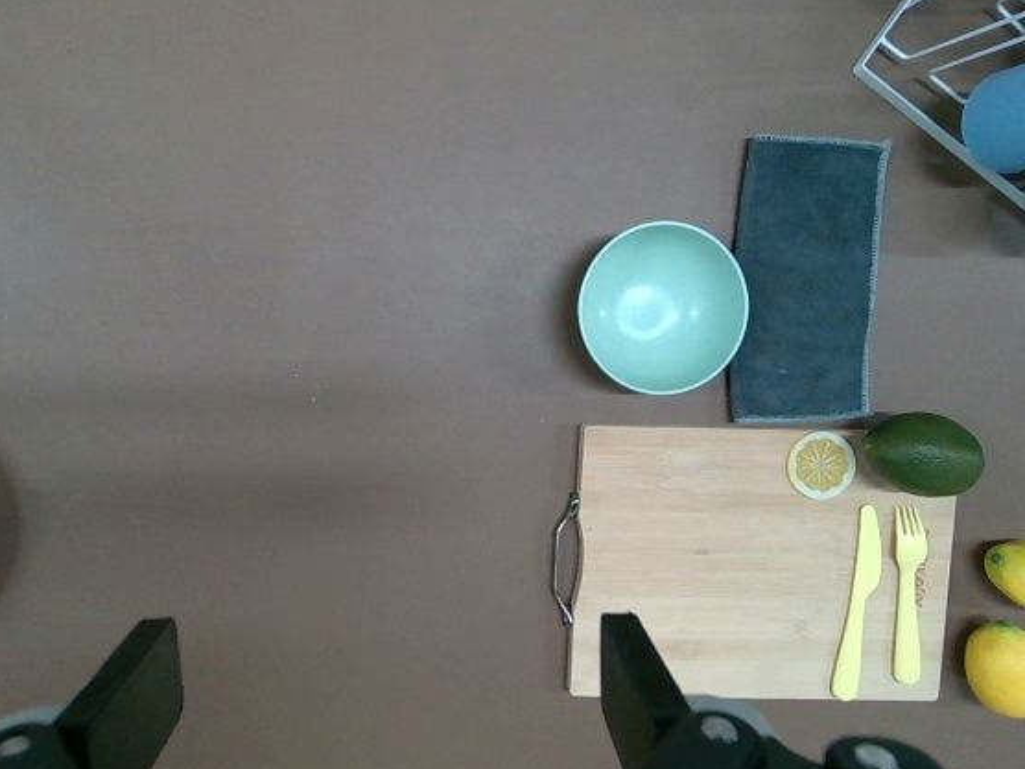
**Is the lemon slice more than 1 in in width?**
yep

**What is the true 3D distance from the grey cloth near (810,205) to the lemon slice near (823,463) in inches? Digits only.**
8.6

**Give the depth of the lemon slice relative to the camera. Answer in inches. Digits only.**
23.6

